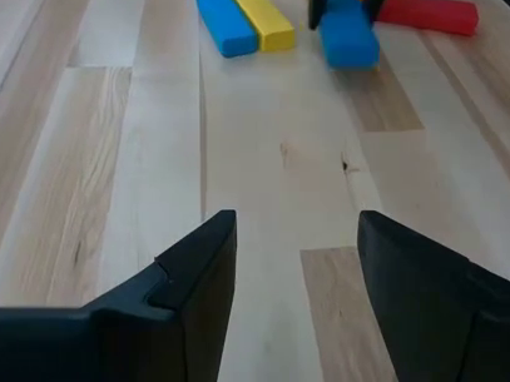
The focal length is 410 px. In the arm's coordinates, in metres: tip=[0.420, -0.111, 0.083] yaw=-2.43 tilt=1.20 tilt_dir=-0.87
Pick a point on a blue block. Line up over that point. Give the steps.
Blue block: at (227, 23)
Spot straight below the gripper: (282, 344)
Offset right in the image ≈ -0.035 m
Offset up in the image ≈ 0.209 m
Image right, in the arm's axes = (cos(yaw), sin(yaw)) = (cos(-2.43), sin(-2.43)) = (-0.757, -0.653)
Image up, in the arm's axes = (-sin(yaw), cos(yaw)) = (0.653, -0.757)
Move = offset right * image right + offset up * image up = -0.035 * (-0.757, -0.653) + 0.209 * (0.653, -0.757) = (0.163, -0.135) m
New position = tip + move = (0.420, -0.111) + (0.163, -0.135) = (0.583, -0.246) m
Distance to move = sqrt(0.163^2 + (-0.135)^2) = 0.212 m
Lined up already (within 0.02 m)? 0.212 >= 0.02, so no
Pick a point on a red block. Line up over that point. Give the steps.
Red block: at (414, 10)
Spot straight below the gripper: (282, 344)
Offset right in the image ≈ 0.107 m
Offset up in the image ≈ 0.245 m
Image right, in the arm's axes = (cos(yaw), sin(yaw)) = (cos(-2.43), sin(-2.43)) = (-0.757, -0.653)
Image up, in the arm's axes = (-sin(yaw), cos(yaw)) = (0.653, -0.757)
Move = offset right * image right + offset up * image up = 0.107 * (-0.757, -0.653) + 0.245 * (0.653, -0.757) = (0.079, -0.255) m
New position = tip + move = (0.420, -0.111) + (0.079, -0.255) = (0.499, -0.366) m
Distance to move = sqrt(0.079^2 + (-0.255)^2) = 0.267 m
Lined up already (within 0.02 m)? 0.267 >= 0.02, so no
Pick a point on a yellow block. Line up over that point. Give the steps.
Yellow block: at (268, 20)
Spot straight below the gripper: (282, 344)
Offset right in the image ≈ -0.007 m
Offset up in the image ≈ 0.213 m
Image right, in the arm's axes = (cos(yaw), sin(yaw)) = (cos(-2.43), sin(-2.43)) = (-0.757, -0.653)
Image up, in the arm's axes = (-sin(yaw), cos(yaw)) = (0.653, -0.757)
Move = offset right * image right + offset up * image up = -0.007 * (-0.757, -0.653) + 0.213 * (0.653, -0.757) = (0.144, -0.157) m
New position = tip + move = (0.420, -0.111) + (0.144, -0.157) = (0.564, -0.268) m
Distance to move = sqrt(0.144^2 + (-0.157)^2) = 0.213 m
Lined up already (within 0.02 m)? 0.213 >= 0.02, so no
